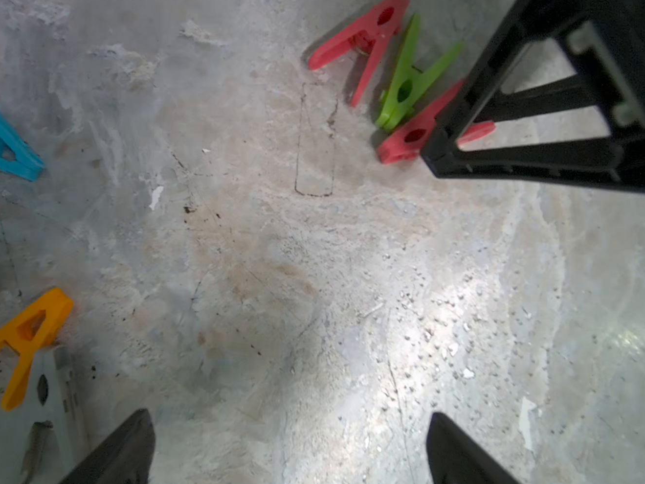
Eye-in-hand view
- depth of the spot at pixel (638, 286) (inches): 7
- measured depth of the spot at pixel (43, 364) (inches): 5
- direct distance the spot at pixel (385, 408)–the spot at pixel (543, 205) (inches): 5
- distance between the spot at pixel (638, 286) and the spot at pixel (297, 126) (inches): 7
